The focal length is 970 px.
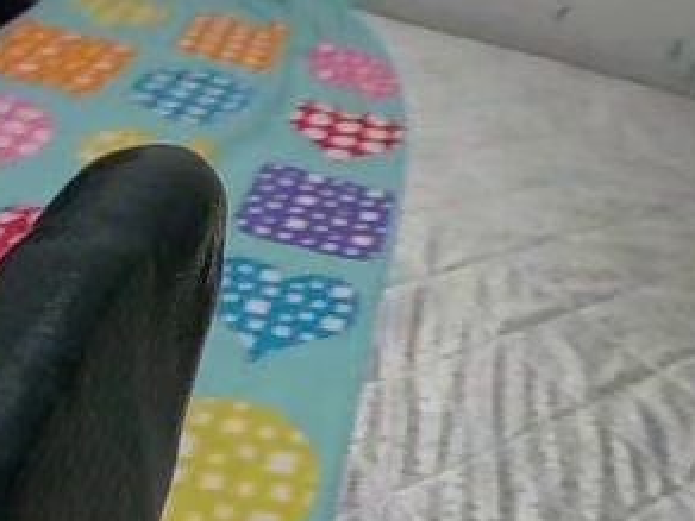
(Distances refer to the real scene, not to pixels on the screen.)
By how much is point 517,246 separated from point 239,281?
0.930 ft

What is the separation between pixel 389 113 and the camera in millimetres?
1109

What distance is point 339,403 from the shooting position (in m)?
0.690

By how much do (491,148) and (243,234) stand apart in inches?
14.60

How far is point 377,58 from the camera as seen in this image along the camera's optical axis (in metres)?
1.231

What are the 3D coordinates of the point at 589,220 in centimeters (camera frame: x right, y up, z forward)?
(25.5, 4.2, 99.6)

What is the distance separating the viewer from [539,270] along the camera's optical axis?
893 millimetres

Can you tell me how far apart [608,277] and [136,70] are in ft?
1.780

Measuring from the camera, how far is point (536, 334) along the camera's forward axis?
804mm

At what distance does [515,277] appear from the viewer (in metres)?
0.873

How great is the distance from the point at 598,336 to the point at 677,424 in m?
0.109

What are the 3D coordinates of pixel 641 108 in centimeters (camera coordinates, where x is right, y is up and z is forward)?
(41.5, 21.3, 131.1)

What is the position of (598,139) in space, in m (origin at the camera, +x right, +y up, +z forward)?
(0.317, 0.152, 1.182)

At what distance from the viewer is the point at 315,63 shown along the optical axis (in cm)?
116.5

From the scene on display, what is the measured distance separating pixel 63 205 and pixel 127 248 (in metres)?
0.011

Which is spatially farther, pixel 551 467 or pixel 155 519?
pixel 551 467

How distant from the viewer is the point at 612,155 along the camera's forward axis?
3.767ft

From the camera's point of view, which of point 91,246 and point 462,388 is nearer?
point 91,246

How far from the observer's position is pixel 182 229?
0.284ft

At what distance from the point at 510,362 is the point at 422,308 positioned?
0.088 m
